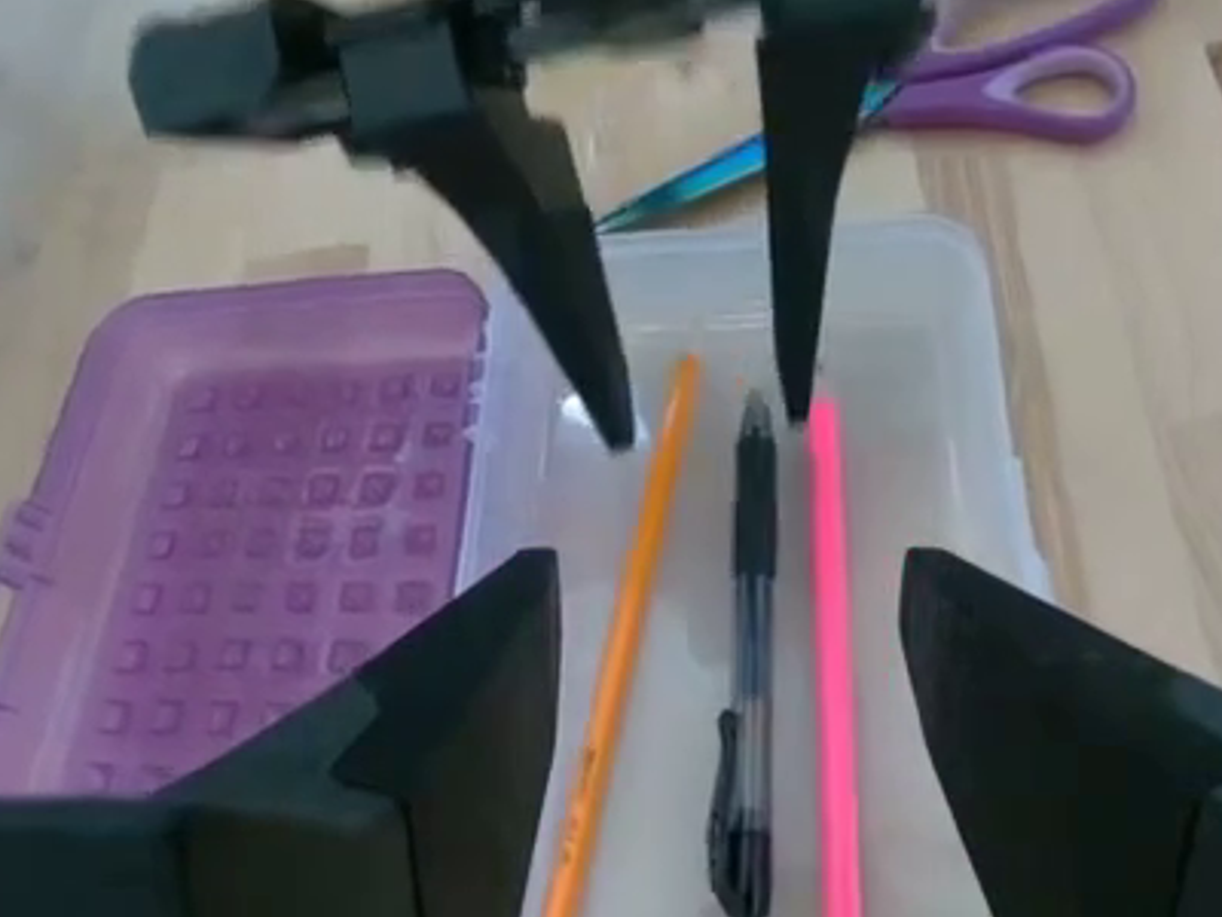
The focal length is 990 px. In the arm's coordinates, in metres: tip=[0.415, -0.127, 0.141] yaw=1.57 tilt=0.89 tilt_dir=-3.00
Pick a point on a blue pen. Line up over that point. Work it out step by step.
Blue pen: at (756, 533)
Going straight down, the gripper lands at: (797, 813)
Gap right in the picture ≈ -0.005 m
Gap up in the picture ≈ 0.068 m
Picture right, in the arm's axes = (cos(yaw), sin(yaw)) = (cos(1.57), sin(1.57)) = (0.001, 1.000)
Picture up, in the arm's axes = (-sin(yaw), cos(yaw)) = (-1.000, 0.001)
Move = gap right × picture right + gap up × picture up = -0.005 × (0.001, 1.000) + 0.068 × (-1.000, 0.001) = (-0.068, -0.005) m
New position = tip + move = (0.415, -0.127) + (-0.068, -0.005) = (0.347, -0.132) m
Distance to move = √((-0.068)² + (-0.005)²) = 0.068 m
Lined up to begin with (within 0.02 m)? 0.068 ≥ 0.02, so no
